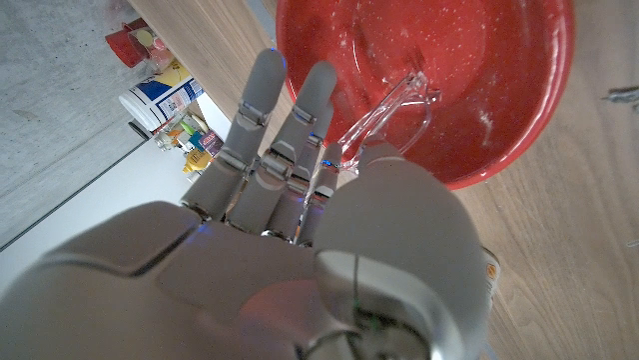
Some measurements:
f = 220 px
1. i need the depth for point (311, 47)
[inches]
6.9
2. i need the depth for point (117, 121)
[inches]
44.6
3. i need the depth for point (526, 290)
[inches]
10.3
